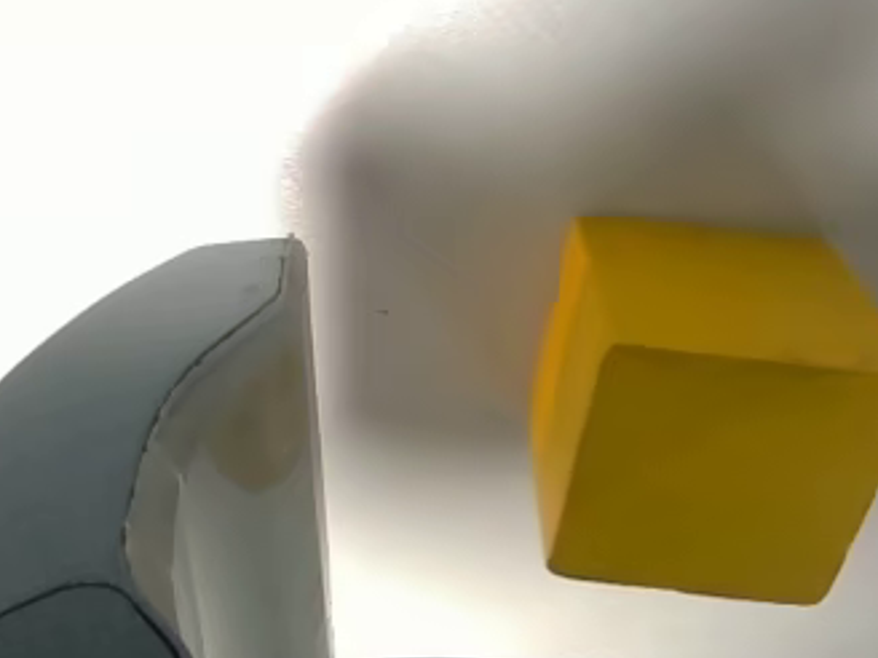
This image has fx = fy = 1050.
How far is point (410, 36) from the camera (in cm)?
15.3
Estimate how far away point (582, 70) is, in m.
0.15
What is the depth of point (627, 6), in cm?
14.7
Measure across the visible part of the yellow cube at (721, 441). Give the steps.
Physical size: about 5.5 cm
Endpoints: (702, 595), (749, 232)
Size in pixels = sqrt((749 - 702)^2 + (595 - 232)^2) = 366 px
